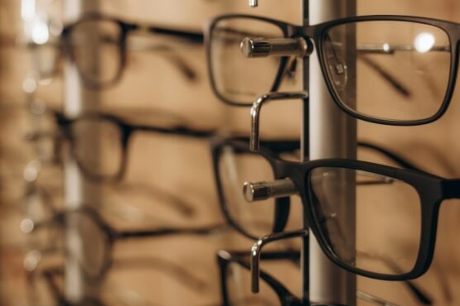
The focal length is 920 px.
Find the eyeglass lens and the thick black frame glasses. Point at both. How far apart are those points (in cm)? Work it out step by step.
Eyeglass lens: pixel (386, 62), depth ≈ 35.0 cm
Thick black frame glasses: pixel (378, 174), depth ≈ 31.8 cm
Difference in the image plane ≈ 4.0 cm
Depth difference = 35.0 − 31.8 = 3.2 cm
Straight-line distance = √(difference in the image plane² + depth difference²) = √(4.0² + 3.2²) = 5.1 cm
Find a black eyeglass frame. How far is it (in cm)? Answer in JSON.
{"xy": [324, 26], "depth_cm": 34.0}
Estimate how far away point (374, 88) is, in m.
0.343
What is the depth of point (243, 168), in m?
0.405
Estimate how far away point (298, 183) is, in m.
0.348
